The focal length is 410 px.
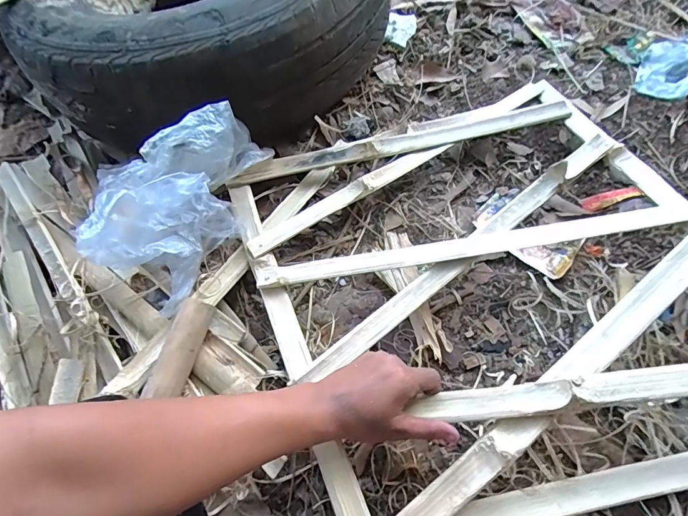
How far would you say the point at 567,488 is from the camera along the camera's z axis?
1.265 feet

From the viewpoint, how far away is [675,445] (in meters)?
0.397

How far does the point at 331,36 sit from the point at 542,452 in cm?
54.8

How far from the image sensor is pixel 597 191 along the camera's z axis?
57.9cm

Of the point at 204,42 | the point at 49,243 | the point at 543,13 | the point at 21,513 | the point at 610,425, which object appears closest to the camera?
the point at 21,513

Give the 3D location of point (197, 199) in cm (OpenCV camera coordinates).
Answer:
(-16.6, -6.6, 46.2)

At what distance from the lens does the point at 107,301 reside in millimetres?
494

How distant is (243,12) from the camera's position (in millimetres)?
479

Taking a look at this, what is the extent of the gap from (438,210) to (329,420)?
33.6 cm

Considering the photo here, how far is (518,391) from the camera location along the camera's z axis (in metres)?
0.384

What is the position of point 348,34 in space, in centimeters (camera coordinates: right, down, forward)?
(0.7, -30.2, 54.9)

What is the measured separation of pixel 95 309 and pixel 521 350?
1.668 ft

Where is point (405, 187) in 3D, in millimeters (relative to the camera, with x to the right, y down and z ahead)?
(89, -102, 592)

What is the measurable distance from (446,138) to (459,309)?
0.812ft

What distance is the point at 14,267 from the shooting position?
21.95 inches

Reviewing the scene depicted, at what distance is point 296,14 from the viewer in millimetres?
495

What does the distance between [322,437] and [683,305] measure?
0.439 metres

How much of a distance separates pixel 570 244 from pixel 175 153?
505 mm

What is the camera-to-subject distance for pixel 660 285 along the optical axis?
0.414 metres

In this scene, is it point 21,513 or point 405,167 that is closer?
point 21,513

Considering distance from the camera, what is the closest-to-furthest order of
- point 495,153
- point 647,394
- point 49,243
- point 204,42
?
point 647,394 → point 204,42 → point 49,243 → point 495,153

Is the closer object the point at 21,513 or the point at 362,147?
the point at 21,513

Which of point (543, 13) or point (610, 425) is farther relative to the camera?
point (543, 13)
